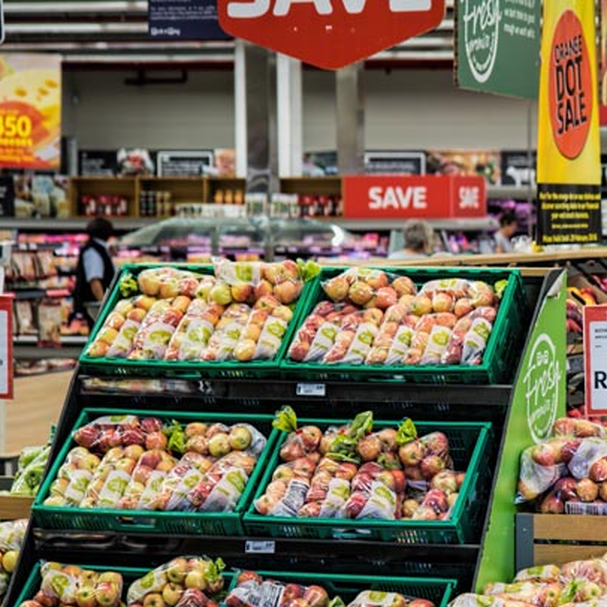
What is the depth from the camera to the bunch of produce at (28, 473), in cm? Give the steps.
Opposite edges: (37, 445), (24, 495)
True span parallel to the image plane ~ 16.5 cm
Span in the image = sqrt((37 - 24)**2 + (495 - 445)**2) = 52 px
Focal length ~ 1640 px
Depth = focal length * true span / span in the image = 1640 * 16.5 / 52 = 520.4 cm
